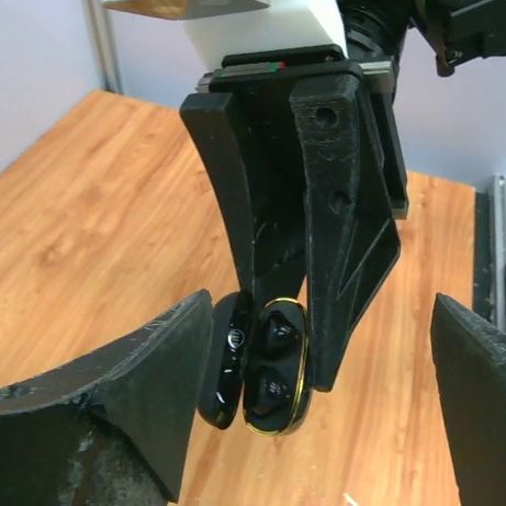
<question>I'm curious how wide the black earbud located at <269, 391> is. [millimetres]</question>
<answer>16 millimetres</answer>
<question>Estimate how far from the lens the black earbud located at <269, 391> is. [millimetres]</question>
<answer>178 millimetres</answer>
